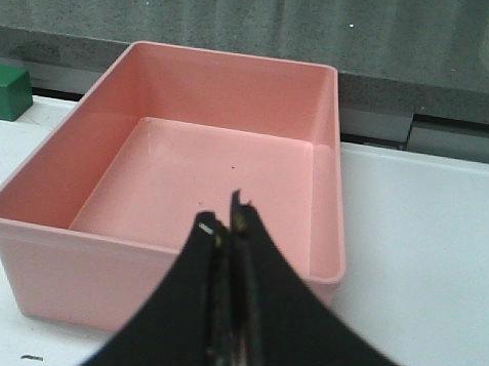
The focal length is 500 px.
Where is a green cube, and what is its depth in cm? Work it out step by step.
Location: (1, 88)
Endpoints: (1, 66), (1, 119)
Size in the image = 119 - 66 = 53 px
Actual size ≈ 6.6 cm
Depth = focal length · actual size / size in the image = 500 · 6.6 / 53 = 62.3 cm
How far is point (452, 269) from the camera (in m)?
0.450
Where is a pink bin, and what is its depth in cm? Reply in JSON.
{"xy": [181, 126], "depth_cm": 61.5}
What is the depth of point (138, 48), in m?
0.587
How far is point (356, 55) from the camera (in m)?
0.622
